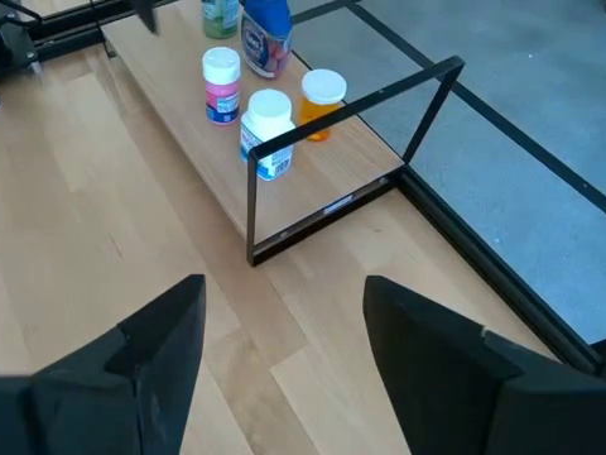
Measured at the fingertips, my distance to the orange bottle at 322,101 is 34 centimeters.
